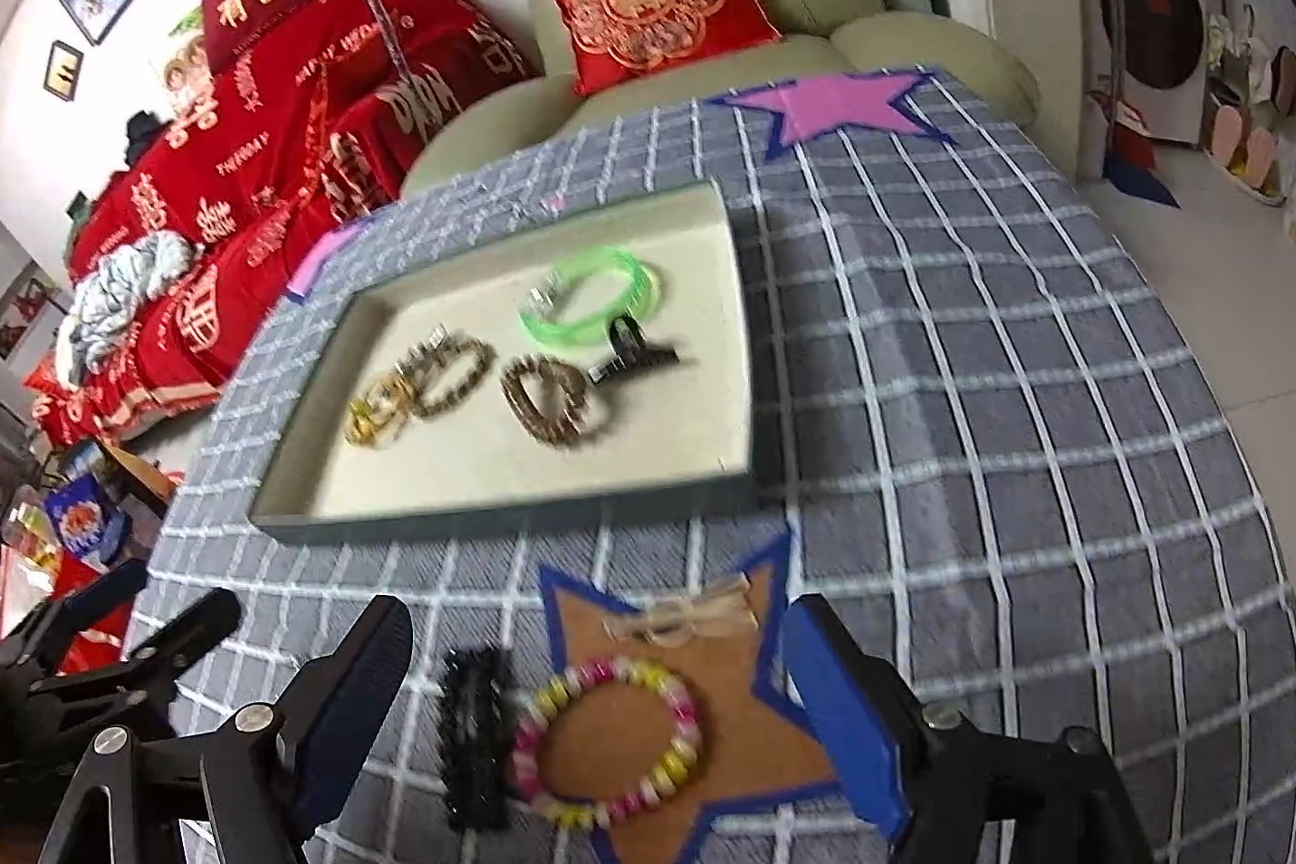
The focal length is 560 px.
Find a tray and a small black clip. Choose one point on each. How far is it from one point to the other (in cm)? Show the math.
Tray: at (667, 454), depth ≈ 24.5 cm
Small black clip: at (633, 351), depth ≈ 26.7 cm
Gap across the image ≈ 5.2 cm
Depth gap = 26.7 - 24.5 = 2.2 cm
Distance = √(gap across the image² + depth gap²) = √(5.2² + 2.2²) = 5.6 cm
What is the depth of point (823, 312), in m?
0.26
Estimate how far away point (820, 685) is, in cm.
9.1
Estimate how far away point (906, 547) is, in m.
0.18
